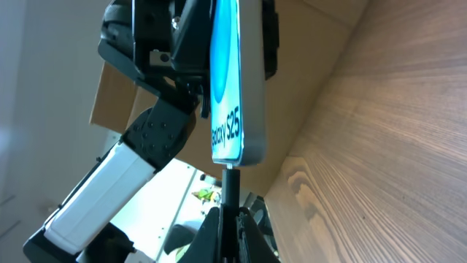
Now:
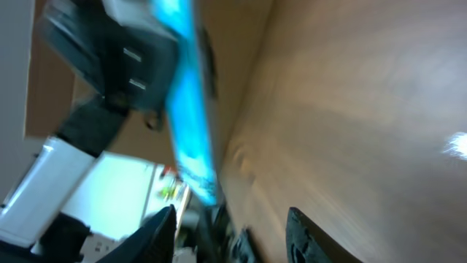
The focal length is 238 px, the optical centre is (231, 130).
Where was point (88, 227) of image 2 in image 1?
[131, 243]
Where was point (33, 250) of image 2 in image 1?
[78, 259]
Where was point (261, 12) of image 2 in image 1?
[344, 25]
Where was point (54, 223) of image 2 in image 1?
[100, 233]
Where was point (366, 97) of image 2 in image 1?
out of view
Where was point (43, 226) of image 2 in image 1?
[91, 238]
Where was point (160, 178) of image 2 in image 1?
[201, 179]
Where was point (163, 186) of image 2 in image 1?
[202, 188]
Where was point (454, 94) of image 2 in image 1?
out of view
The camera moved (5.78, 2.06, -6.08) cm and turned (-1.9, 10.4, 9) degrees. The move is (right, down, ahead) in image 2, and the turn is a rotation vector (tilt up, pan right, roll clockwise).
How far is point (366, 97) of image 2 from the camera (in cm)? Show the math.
Same point in image 1: out of view, so can't triangulate
Depth ~ 36.2 cm
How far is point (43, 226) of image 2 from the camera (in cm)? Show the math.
Same point in image 1: (91, 238)
Lens distortion: small
Without the rotation = (91, 238) rotated by (1.9, -10.4, -9) degrees = (50, 268)
Disparity in y = 268 - 226 = 42 px
Pixels from centre = 268 - 130 = 138 px
Depth = (focal length * move down - pixels from centre * move ahead) / disparity = (238 * 2.06 - 138 * (-6.08)) / 42 = (490.28 - (-839.04)) / 42 = 1329.32 / 42 = 31.7 cm
